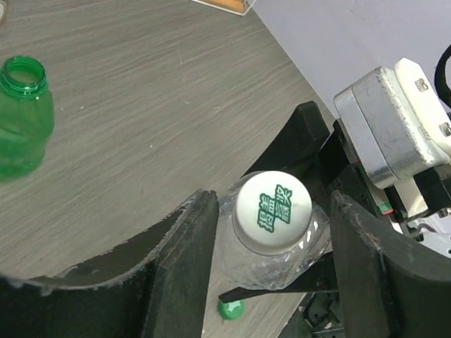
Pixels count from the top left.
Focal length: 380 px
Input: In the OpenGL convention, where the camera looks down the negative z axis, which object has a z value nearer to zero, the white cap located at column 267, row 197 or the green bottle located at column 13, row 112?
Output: The white cap.
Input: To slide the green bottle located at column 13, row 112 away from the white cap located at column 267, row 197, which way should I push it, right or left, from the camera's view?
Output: Left.
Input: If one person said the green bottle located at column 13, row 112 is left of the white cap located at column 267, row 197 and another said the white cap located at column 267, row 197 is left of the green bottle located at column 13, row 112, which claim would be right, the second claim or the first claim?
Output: The first claim.
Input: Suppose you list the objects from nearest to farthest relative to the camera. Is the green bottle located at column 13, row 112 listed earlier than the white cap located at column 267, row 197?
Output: No.
